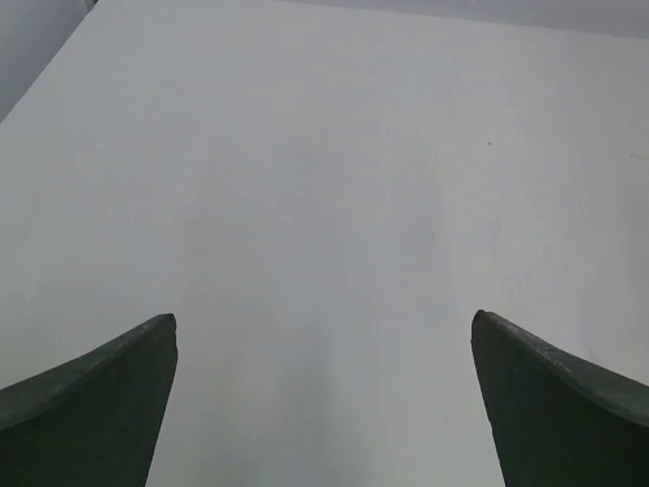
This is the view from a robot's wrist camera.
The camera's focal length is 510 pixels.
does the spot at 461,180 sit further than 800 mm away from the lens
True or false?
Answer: false
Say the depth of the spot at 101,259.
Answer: 279 mm
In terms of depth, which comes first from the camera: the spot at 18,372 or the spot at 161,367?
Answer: the spot at 161,367
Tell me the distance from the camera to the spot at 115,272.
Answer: 274 mm
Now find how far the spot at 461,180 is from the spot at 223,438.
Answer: 219 mm
